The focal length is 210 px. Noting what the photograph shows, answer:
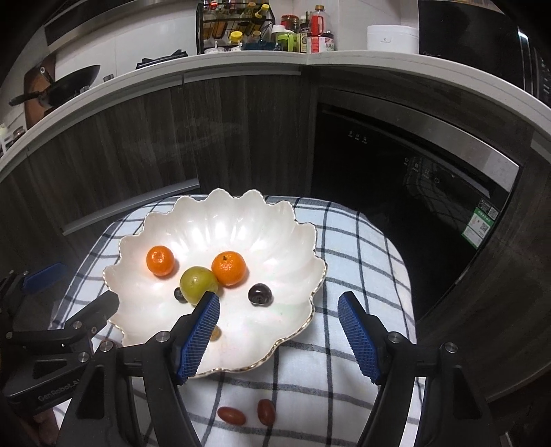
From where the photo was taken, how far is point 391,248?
332 mm

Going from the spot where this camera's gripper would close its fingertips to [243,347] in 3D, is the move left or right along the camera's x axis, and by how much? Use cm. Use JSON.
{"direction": "left", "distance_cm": 3.8}

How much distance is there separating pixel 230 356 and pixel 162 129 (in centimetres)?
59.1

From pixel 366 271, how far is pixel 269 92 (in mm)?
569

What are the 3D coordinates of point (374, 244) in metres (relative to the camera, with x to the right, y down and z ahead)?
(0.163, 0.013, 0.331)

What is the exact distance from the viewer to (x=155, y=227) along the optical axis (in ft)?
0.986

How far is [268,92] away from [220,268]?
0.553 m

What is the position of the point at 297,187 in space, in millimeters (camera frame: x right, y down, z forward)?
(78, -199, 821)

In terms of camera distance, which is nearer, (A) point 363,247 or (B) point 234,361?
(B) point 234,361

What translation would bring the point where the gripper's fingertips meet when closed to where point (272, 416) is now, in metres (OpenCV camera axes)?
(-0.007, 0.137, 0.021)

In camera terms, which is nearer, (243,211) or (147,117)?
(243,211)

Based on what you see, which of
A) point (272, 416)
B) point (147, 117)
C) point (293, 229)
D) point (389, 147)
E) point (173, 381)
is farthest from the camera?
point (147, 117)

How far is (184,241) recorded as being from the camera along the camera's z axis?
0.327 metres

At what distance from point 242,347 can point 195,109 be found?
23.23 inches

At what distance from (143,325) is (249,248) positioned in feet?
0.641

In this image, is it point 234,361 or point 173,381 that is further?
point 234,361

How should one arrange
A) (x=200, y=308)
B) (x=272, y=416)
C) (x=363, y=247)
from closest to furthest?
(x=200, y=308), (x=272, y=416), (x=363, y=247)

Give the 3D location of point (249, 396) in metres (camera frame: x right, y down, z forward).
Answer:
(-0.030, 0.167, 0.175)

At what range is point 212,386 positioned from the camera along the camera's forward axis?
7.15 inches

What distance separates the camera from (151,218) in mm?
297

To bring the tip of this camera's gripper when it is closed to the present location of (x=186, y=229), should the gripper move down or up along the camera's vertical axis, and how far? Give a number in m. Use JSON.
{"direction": "up", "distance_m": 0.050}

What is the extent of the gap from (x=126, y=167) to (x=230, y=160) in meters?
0.341

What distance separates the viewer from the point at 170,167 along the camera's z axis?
1.867 ft

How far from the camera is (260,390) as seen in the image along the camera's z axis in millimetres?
181

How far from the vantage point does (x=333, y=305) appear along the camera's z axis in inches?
10.08

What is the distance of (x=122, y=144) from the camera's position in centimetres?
44.9

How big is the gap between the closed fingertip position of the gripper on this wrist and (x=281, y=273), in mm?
156
